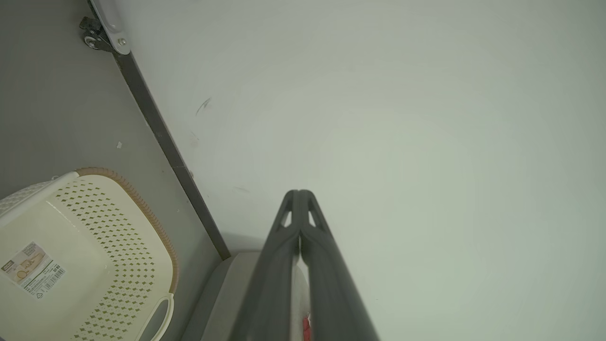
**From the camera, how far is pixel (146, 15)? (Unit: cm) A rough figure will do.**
47 centimeters

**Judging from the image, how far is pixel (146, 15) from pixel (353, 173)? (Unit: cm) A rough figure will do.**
60 centimeters

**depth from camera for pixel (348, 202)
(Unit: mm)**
686 millimeters

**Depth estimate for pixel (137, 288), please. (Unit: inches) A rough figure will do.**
18 inches

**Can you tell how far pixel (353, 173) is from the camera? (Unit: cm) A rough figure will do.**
63 centimeters

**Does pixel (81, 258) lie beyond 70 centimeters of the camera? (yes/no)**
No

